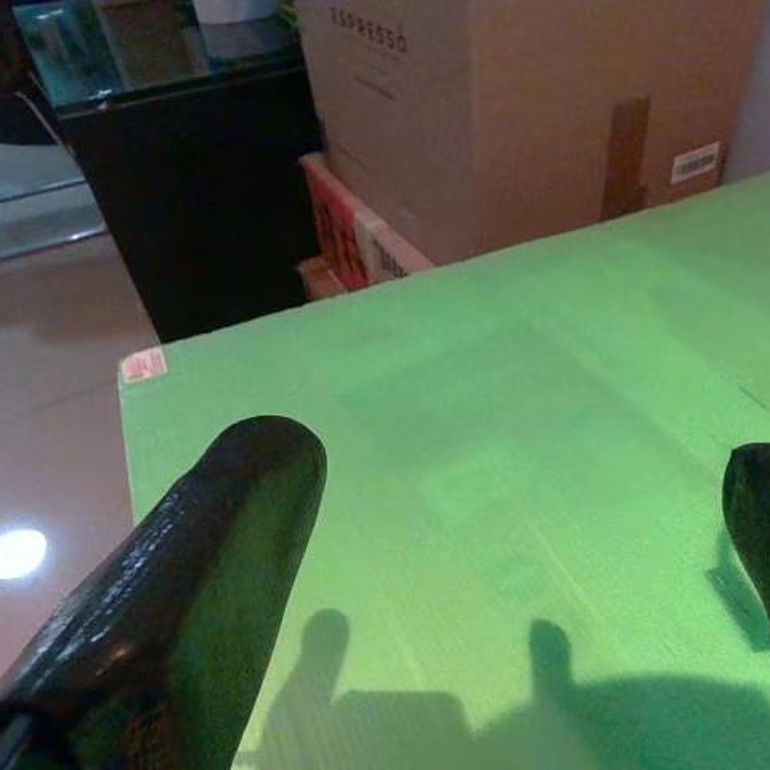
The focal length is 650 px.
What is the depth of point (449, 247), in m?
0.570
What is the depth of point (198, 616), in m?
0.063
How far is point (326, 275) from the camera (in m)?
0.851
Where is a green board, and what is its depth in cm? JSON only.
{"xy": [523, 594], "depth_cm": 24.3}
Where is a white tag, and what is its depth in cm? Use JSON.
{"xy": [698, 161], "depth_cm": 62.2}
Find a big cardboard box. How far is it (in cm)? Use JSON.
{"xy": [491, 124], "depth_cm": 47.4}
